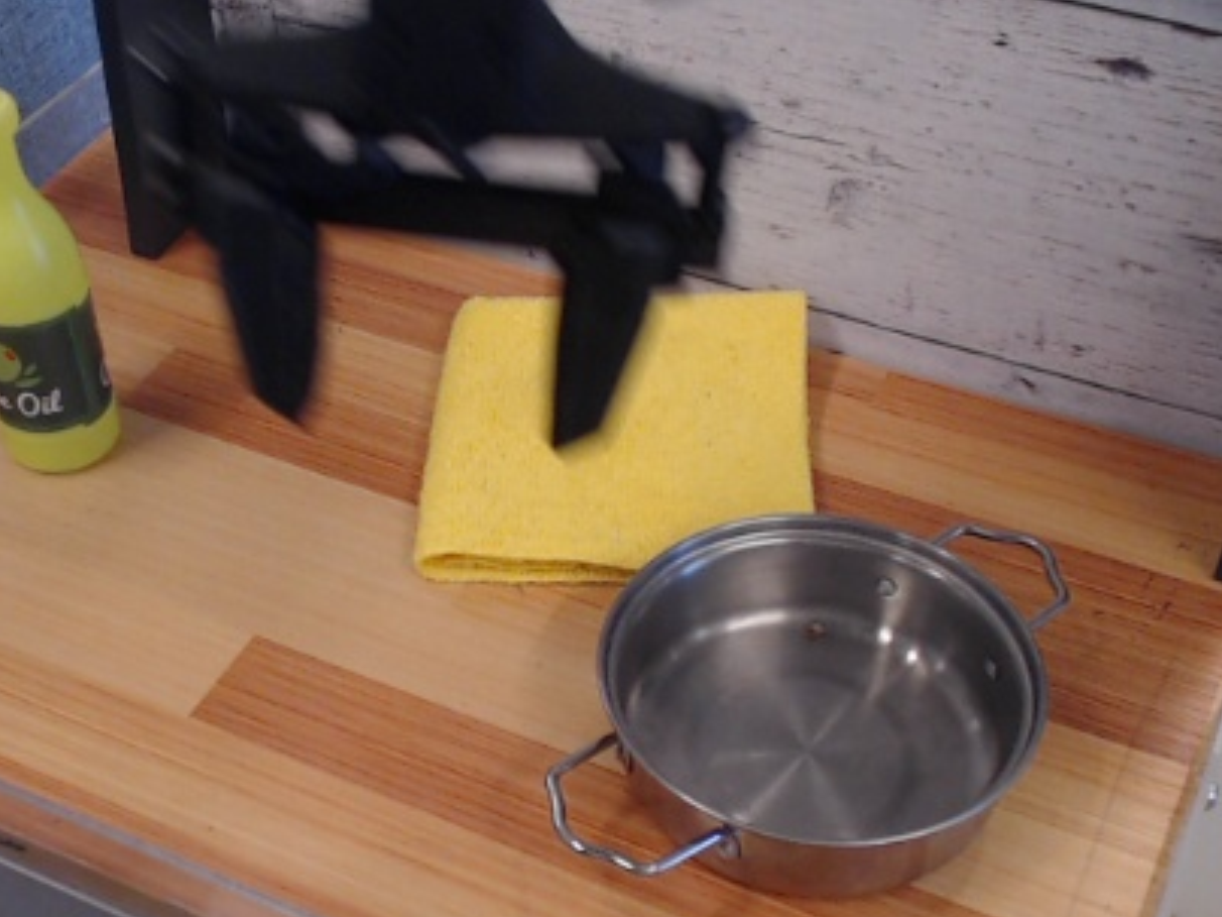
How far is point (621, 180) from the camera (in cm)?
31.7
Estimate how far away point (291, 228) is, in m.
0.319
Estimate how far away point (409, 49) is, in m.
0.297
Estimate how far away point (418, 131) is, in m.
0.305
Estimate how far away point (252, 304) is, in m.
0.330
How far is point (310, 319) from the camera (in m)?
0.358
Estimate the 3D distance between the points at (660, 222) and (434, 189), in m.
0.041
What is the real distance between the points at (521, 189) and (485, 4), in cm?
4.2
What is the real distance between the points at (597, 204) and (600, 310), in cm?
1.9
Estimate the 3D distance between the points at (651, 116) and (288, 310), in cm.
7.3
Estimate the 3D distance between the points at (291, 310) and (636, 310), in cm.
6.2
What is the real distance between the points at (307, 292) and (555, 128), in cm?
6.5
